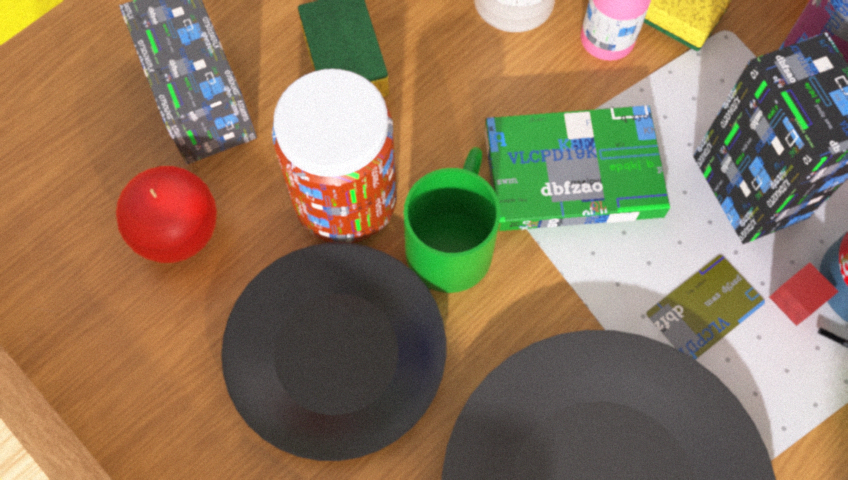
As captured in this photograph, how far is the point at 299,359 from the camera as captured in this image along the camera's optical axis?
0.75 meters

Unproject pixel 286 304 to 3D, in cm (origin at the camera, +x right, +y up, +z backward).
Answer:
(-11.2, -5.2, -76.7)

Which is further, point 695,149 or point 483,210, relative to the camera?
point 695,149

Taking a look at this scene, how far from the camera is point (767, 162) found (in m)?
0.71

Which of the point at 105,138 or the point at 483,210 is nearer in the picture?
the point at 483,210

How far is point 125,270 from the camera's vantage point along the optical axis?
2.578 feet

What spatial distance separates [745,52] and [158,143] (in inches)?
21.11

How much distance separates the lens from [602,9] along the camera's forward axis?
31.57 inches

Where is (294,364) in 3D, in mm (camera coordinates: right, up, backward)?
(-103, -99, -752)

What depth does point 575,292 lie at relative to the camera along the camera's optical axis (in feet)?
2.56

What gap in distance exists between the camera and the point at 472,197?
2.490 feet

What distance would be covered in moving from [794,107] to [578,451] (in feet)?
0.98

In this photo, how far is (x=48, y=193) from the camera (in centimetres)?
81.2

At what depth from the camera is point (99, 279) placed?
30.82 inches

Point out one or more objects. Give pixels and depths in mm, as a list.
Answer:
- plate [333, 351]: 756 mm
- card [705, 307]: 772 mm

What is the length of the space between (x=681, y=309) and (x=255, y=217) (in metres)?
0.36

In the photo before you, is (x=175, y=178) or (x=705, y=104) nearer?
(x=175, y=178)

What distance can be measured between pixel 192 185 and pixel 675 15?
17.70 inches
